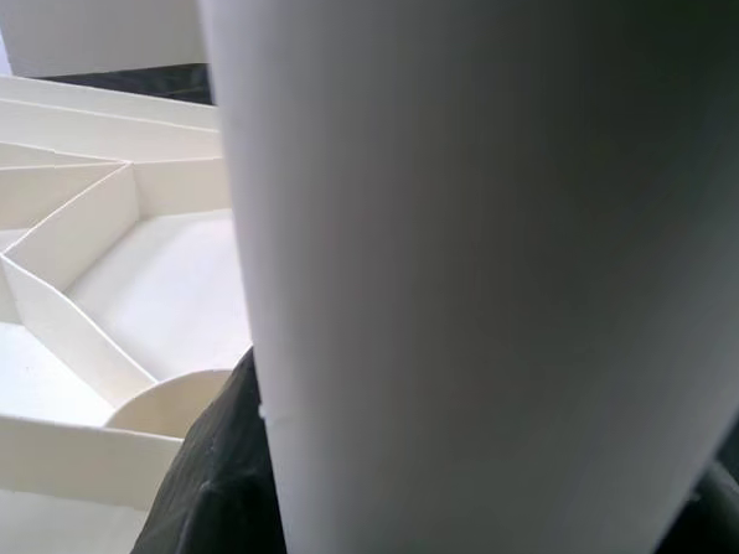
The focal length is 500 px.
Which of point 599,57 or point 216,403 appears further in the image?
point 216,403

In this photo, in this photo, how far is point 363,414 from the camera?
0.053 meters

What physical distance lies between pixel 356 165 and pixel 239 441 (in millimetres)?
39

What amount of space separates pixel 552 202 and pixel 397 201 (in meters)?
0.013

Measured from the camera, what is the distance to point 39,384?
0.794 ft

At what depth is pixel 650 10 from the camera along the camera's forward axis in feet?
0.120

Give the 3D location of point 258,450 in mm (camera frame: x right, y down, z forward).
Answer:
(-14, 21, 62)

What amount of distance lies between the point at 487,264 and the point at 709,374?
0.029m

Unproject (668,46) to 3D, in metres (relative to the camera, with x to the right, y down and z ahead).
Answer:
(0.023, -0.018, 0.038)

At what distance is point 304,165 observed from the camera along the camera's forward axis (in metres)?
0.045

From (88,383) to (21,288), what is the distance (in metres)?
0.059

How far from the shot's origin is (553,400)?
0.167 feet

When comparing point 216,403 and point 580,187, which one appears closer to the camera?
point 580,187

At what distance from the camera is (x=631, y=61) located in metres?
0.038

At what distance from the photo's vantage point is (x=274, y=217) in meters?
0.049

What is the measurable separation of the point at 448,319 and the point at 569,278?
0.038ft

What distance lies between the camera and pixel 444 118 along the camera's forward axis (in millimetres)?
40

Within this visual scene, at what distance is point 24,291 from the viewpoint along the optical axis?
0.249 metres

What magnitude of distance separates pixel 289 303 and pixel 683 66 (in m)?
0.040

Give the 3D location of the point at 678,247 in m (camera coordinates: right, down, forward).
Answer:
(0.028, -0.003, 0.044)

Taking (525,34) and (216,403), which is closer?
(525,34)
